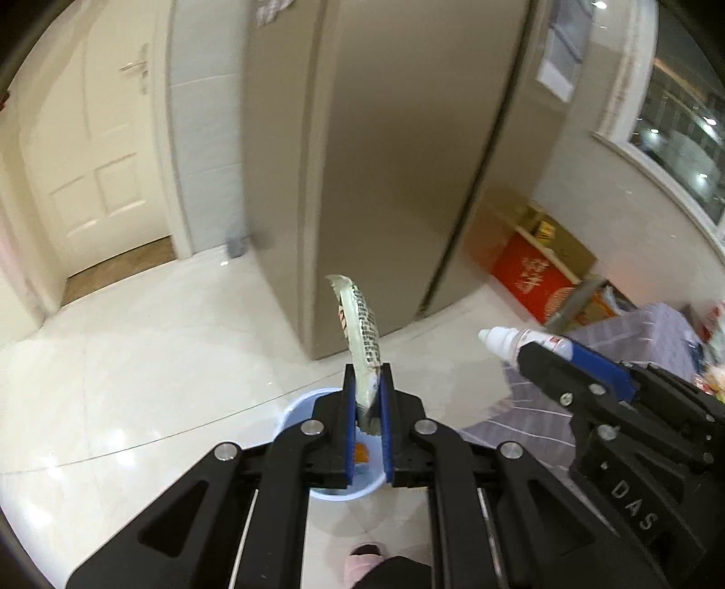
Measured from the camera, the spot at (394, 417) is 8.3 cm away.
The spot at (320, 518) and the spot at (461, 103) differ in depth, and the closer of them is the spot at (461, 103).
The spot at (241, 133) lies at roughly 84.1 cm from the camera.
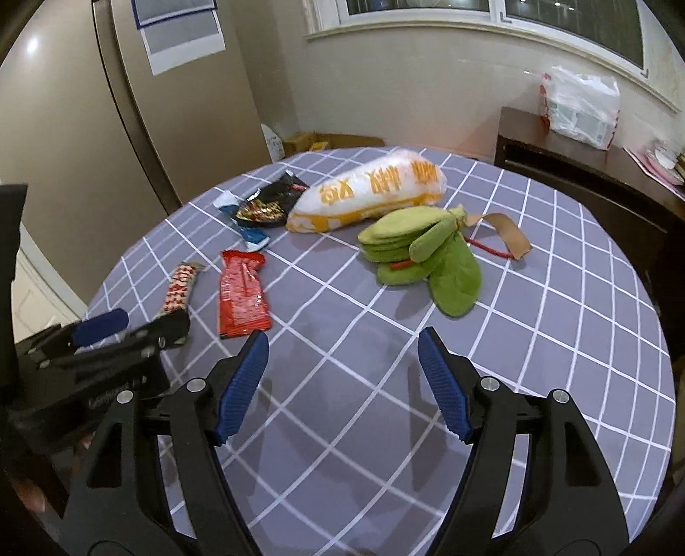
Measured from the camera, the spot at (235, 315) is 15.8 cm away.
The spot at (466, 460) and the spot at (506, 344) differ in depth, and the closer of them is the spot at (466, 460).
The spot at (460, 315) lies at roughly 14.3 cm from the camera.
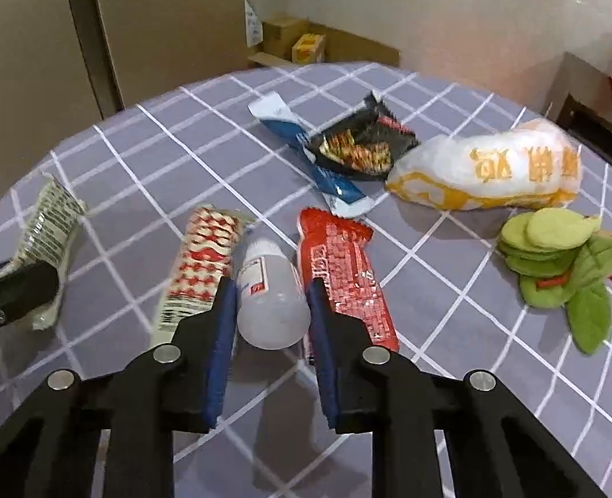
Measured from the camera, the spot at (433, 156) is 16.9 cm away.
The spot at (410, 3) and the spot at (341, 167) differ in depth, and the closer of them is the spot at (341, 167).
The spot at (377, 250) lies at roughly 16.8 cm from the camera.
